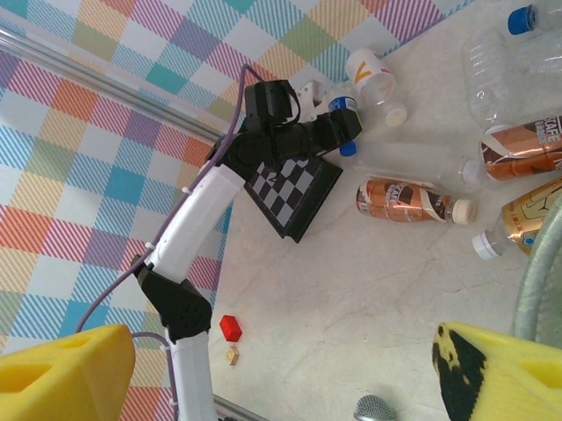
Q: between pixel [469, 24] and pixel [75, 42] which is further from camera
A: pixel [75, 42]
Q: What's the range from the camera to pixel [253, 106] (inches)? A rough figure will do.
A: 21
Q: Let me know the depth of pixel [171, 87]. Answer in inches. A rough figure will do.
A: 36
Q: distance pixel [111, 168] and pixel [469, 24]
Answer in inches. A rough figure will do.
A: 33
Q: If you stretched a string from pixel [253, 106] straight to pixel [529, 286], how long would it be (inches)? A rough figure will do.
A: 18
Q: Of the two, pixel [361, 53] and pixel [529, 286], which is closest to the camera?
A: pixel [529, 286]
